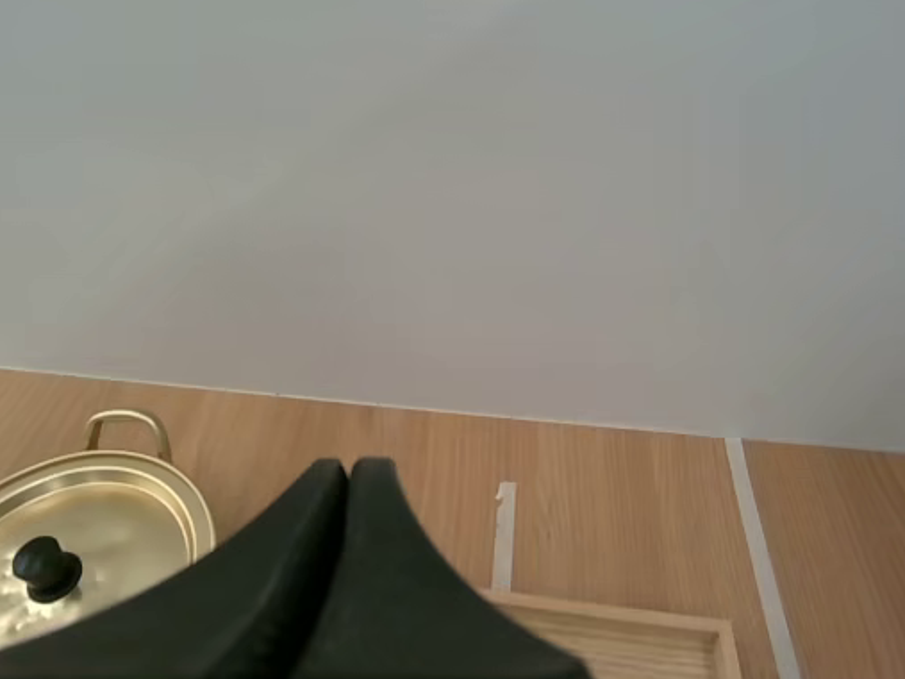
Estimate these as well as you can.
> Tell me the distance from the viewpoint to the knob @ <45, 567>.
Options: 347 mm | 716 mm | 499 mm | 242 mm
347 mm
> What is the longest measurement of the knob @ <45, 567>?
Options: 52 mm | 82 mm | 21 mm | 33 mm
33 mm
> Tell me the distance between the knob @ <45, 567> and the lid @ <81, 531>.
Options: 85 mm | 60 mm | 31 mm | 43 mm
43 mm
